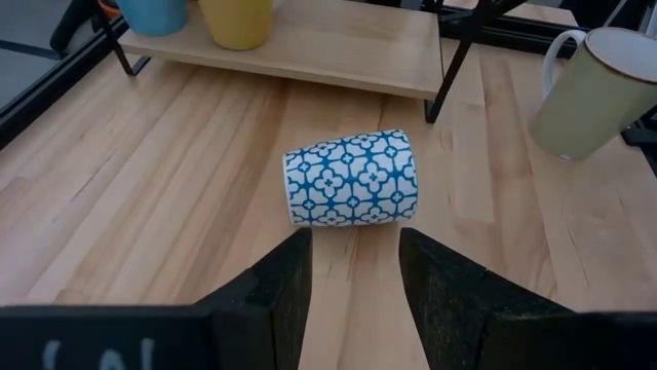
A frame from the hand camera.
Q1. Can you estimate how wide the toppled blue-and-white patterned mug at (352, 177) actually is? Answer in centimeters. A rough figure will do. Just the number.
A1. 7

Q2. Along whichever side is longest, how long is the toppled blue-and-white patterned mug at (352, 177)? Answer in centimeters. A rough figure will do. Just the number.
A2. 11

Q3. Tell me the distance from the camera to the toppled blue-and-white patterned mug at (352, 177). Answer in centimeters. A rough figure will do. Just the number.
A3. 26

